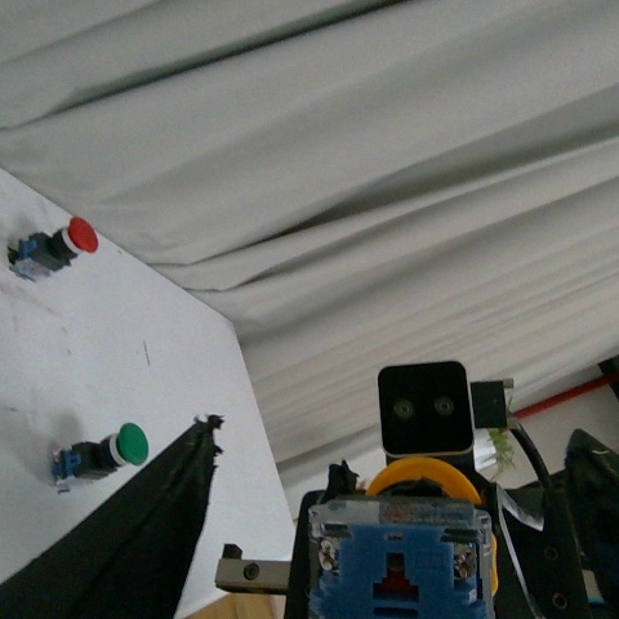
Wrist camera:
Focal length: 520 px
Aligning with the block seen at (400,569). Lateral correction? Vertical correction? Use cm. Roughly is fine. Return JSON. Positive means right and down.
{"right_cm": 0, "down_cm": 2}
